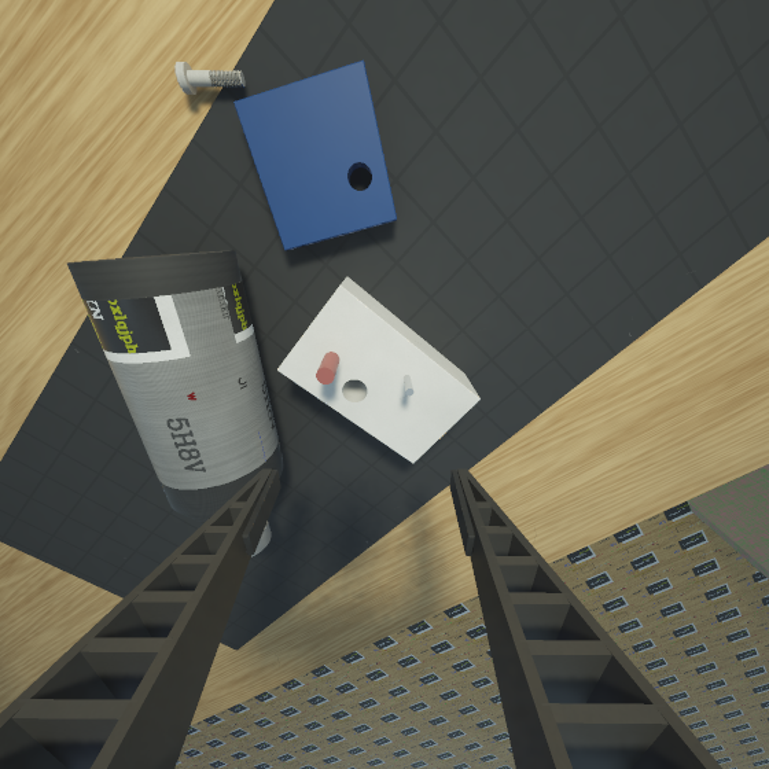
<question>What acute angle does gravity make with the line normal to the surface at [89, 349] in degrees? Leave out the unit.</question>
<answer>0</answer>
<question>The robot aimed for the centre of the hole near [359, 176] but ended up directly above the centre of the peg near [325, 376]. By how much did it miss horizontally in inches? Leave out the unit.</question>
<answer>4</answer>
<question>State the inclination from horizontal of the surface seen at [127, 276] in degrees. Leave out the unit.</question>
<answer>9</answer>
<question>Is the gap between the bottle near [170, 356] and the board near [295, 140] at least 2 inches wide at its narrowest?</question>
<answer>nope</answer>
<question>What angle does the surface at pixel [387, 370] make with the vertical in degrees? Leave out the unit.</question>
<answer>90</answer>
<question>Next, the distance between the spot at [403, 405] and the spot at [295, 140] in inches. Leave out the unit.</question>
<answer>6</answer>
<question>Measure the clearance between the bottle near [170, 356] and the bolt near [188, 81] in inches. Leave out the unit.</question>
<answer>3</answer>
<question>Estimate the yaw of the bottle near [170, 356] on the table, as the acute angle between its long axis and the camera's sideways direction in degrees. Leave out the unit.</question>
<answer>86</answer>
